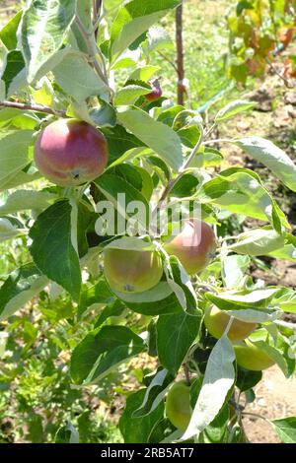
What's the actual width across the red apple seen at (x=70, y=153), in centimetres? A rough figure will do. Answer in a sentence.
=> Measured across, the red apple seen at (x=70, y=153) comes to 6 centimetres.
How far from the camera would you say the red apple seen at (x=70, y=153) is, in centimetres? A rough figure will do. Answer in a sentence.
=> The red apple seen at (x=70, y=153) lies at roughly 83 centimetres from the camera.
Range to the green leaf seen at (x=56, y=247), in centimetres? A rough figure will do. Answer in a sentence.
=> From the lens, the green leaf seen at (x=56, y=247) is about 89 centimetres away.
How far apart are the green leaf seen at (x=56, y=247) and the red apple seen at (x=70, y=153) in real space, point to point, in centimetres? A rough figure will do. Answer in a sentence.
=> Measured point to point, the green leaf seen at (x=56, y=247) and the red apple seen at (x=70, y=153) are 10 centimetres apart.
